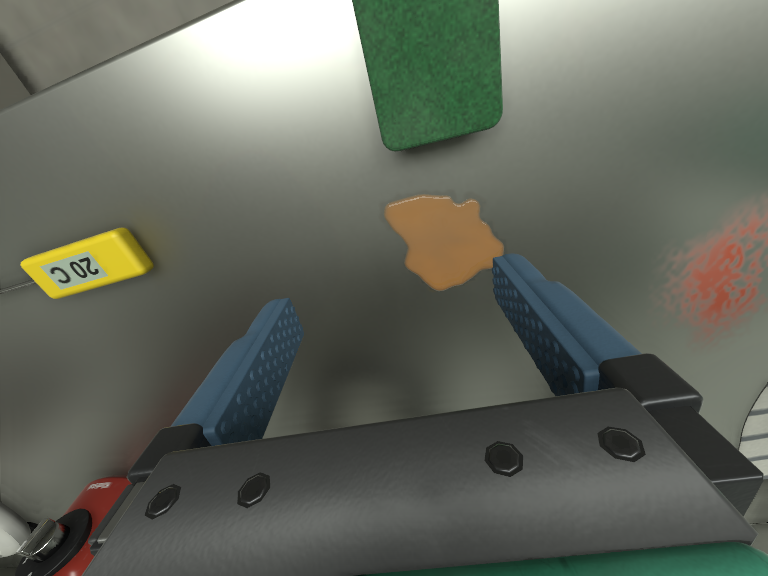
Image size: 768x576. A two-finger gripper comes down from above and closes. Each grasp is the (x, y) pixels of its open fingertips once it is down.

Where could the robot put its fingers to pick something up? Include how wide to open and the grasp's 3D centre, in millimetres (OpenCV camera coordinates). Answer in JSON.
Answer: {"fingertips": [[66, 227], [118, 291]], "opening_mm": 59, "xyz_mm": [-238, -22, 256]}

